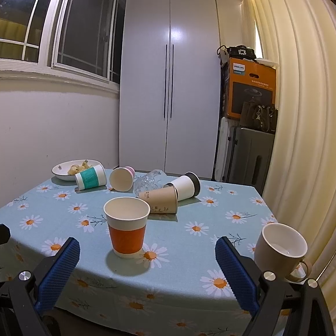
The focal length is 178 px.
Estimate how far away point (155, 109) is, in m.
1.622
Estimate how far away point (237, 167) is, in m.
1.179
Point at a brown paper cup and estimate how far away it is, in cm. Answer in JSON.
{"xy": [159, 200], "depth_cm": 41.1}
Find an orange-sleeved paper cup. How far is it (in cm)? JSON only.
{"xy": [127, 226], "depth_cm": 26.1}
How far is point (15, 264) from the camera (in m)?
0.341
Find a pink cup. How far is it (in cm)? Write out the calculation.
Position in the image: (122, 179)
Endpoints: (122, 167), (122, 192)
Span in pixels = 192 - 167 = 25 px
Physical span ~ 7.7 cm
Depth = focal length * physical span / span in pixels = 178 * 7.7 / 25 = 54.8 cm
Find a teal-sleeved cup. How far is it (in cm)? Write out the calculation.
Position in the image: (91, 177)
Endpoints: (88, 168), (93, 188)
Span in pixels = sqrt((93 - 88)**2 + (188 - 168)**2) = 21 px
Physical span ~ 6.5 cm
Depth = focal length * physical span / span in pixels = 178 * 6.5 / 21 = 55.1 cm
